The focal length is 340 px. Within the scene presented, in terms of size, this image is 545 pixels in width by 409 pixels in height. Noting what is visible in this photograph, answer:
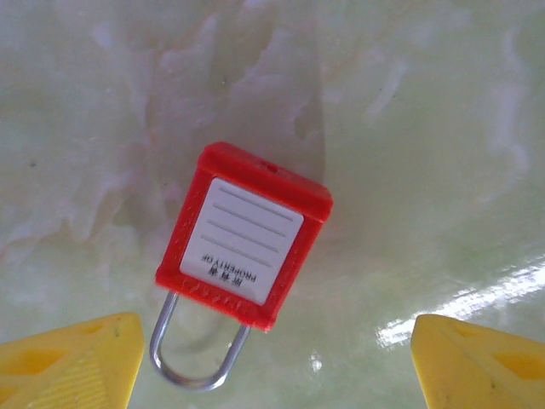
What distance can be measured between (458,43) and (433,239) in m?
0.060

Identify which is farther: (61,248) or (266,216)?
(61,248)

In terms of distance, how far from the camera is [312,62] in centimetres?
9.9

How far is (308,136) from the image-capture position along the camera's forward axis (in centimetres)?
10.5

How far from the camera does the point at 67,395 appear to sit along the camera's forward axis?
0.063 m

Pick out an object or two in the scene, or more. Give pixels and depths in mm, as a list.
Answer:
- red padlock (247, 234): 93 mm
- steel shackle (196, 386): 125 mm

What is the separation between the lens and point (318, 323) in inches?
4.77

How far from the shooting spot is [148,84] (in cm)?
10.4

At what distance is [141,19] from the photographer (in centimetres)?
10.0

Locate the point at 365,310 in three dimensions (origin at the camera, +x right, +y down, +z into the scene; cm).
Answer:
(3.3, 3.8, 11.8)

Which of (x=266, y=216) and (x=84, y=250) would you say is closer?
(x=266, y=216)

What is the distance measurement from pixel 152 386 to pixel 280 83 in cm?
12.6

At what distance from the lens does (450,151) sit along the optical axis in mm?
102

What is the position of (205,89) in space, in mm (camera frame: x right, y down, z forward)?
(-21, -36, 103)

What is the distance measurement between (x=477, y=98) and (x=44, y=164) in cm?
14.1

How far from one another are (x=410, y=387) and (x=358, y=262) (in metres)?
0.055

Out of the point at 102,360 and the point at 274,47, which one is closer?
the point at 102,360

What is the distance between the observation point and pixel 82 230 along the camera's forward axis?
0.119m
